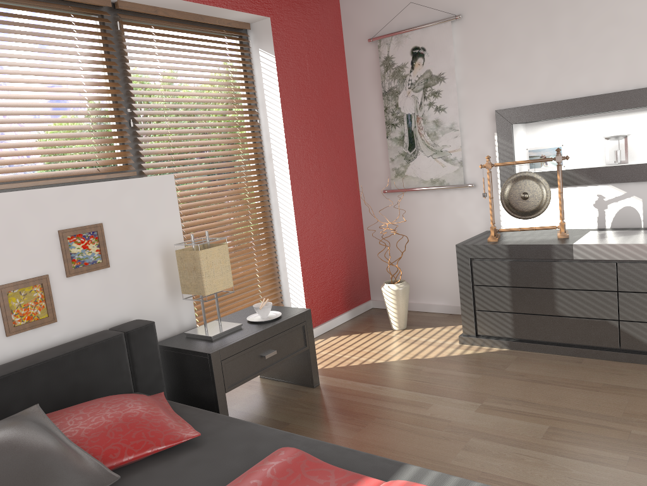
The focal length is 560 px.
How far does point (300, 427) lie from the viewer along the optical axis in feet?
8.37

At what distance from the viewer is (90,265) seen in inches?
95.7

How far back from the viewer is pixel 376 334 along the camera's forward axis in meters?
3.75

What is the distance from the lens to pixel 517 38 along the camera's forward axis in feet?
11.2

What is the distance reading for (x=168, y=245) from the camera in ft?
9.08

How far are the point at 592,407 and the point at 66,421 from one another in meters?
2.09

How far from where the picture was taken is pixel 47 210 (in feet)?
7.53

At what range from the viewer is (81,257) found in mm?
2408

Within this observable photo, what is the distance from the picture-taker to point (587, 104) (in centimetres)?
324

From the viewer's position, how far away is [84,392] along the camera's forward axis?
87.4 inches

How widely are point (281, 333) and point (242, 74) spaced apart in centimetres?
173

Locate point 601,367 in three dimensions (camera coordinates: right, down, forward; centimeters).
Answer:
(139, 63, 281)

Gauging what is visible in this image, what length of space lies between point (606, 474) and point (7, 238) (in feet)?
7.75

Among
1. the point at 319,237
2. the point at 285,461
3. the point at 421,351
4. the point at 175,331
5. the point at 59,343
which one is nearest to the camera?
the point at 285,461

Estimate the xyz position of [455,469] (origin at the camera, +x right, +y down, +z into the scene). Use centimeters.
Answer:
(49, 84, 208)

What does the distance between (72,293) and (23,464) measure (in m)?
1.00

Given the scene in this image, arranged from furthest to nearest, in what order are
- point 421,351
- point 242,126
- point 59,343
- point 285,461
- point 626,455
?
point 242,126 → point 421,351 → point 59,343 → point 626,455 → point 285,461

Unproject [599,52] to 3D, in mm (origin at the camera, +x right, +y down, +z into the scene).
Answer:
(1560, -1074, 3168)

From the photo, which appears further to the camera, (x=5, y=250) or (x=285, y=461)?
(x=5, y=250)

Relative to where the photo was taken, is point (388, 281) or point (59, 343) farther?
point (388, 281)

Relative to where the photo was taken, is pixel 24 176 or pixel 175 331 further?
pixel 175 331

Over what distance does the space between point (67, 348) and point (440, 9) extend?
3.01m

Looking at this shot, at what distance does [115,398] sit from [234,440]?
0.44 m
